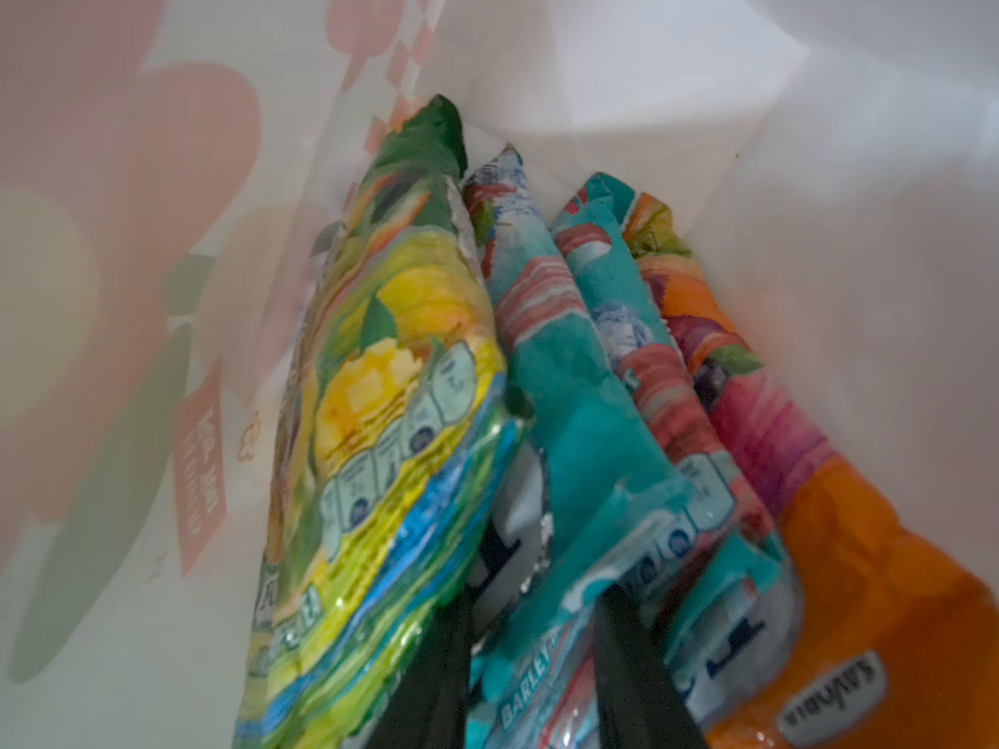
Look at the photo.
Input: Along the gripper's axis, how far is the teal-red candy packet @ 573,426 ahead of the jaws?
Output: Roughly 1.4cm ahead of the tips.
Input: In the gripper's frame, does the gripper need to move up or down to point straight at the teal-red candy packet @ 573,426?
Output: Move up.
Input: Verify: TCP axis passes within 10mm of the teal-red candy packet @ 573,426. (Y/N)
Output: N
